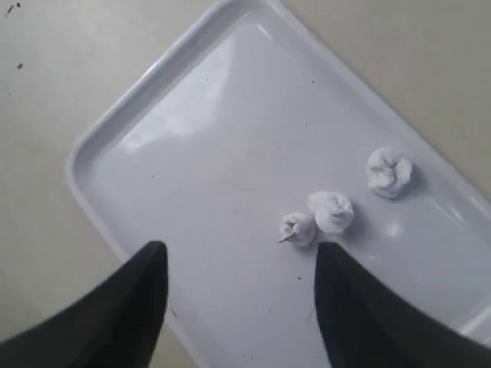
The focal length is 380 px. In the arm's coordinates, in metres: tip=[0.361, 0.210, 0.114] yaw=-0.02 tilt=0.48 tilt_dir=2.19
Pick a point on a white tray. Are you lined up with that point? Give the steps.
White tray: at (249, 119)
Going straight down, the gripper lands at: (294, 226)
Error right in the picture ≈ -0.032 m
Error up in the picture ≈ 0.067 m
Picture right, in the arm's axes = (cos(yaw), sin(yaw)) = (cos(-0.02), sin(-0.02)) = (1.000, -0.020)
Picture up, in the arm's axes = (-sin(yaw), cos(yaw)) = (0.020, 1.000)
Move = error right * picture right + error up * picture up = -0.032 * (1.000, -0.020) + 0.067 * (0.020, 1.000) = (-0.031, 0.068) m
New position = tip + move = (0.361, 0.210) + (-0.031, 0.068) = (0.330, 0.278) m
Length of the move = sqrt((-0.031)^2 + 0.068^2) = 0.075 m
Lined up (within 0.02 m)? 0.075 >= 0.02, so no
